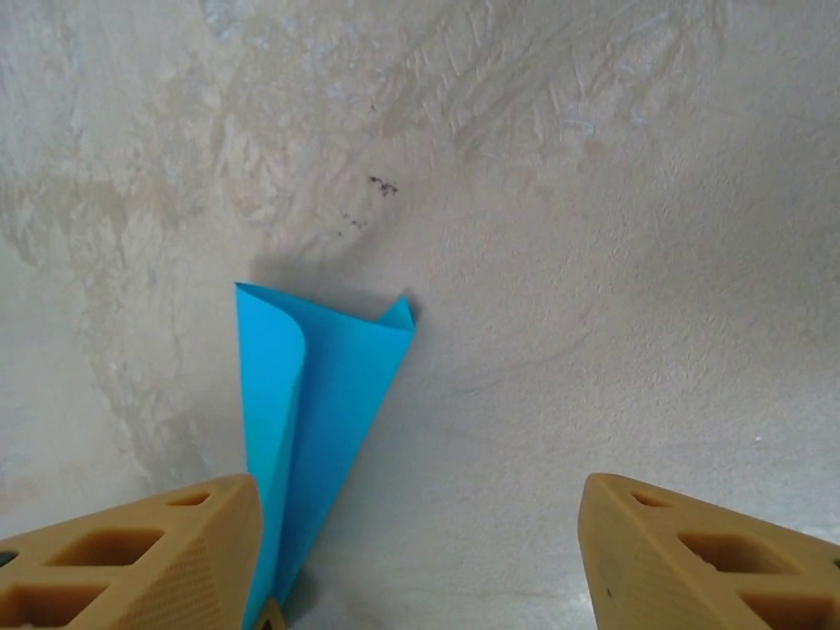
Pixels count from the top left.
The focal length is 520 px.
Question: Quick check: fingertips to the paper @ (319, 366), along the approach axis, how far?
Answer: 3.7in

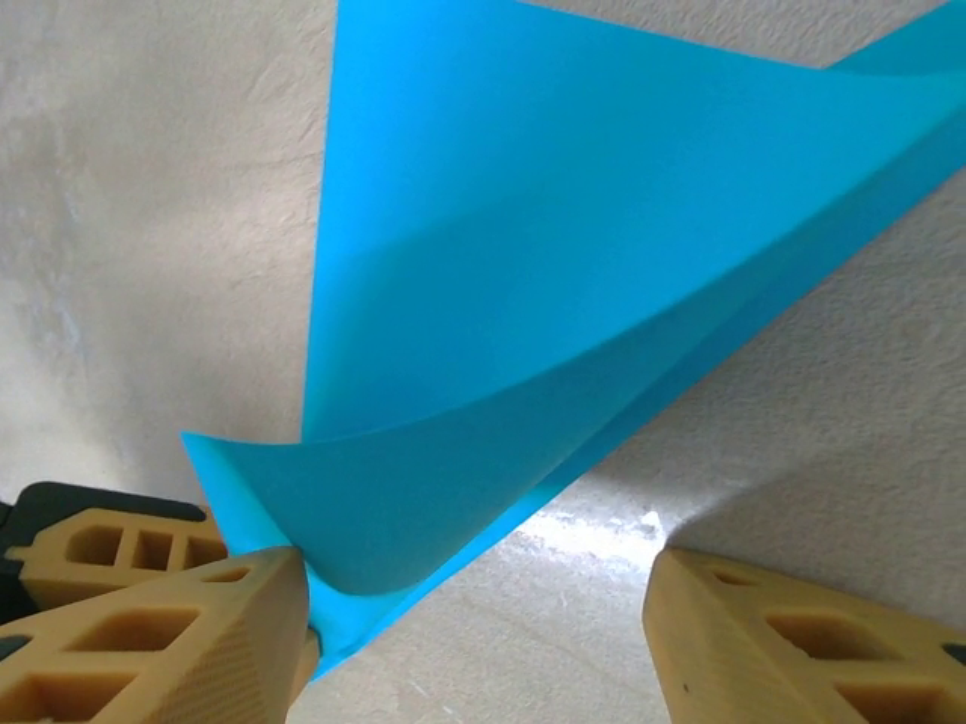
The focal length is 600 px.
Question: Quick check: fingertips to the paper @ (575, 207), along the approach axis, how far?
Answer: 0.6in

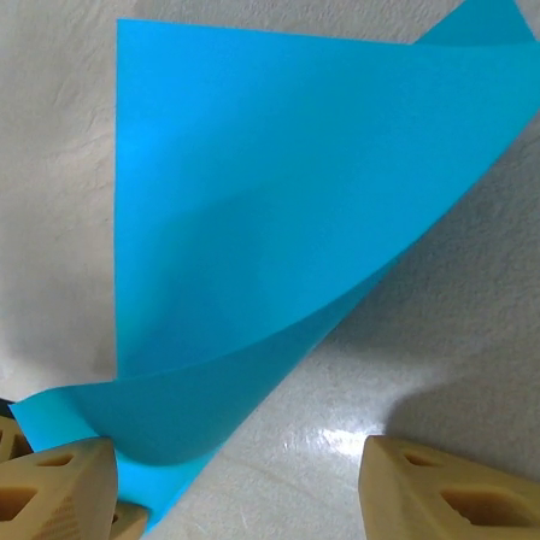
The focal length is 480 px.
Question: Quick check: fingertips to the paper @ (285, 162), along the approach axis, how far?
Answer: 0.9in

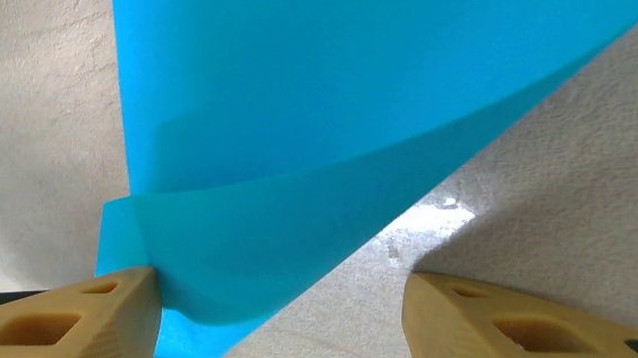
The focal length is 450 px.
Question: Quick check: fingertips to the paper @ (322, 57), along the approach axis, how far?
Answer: 0.3in

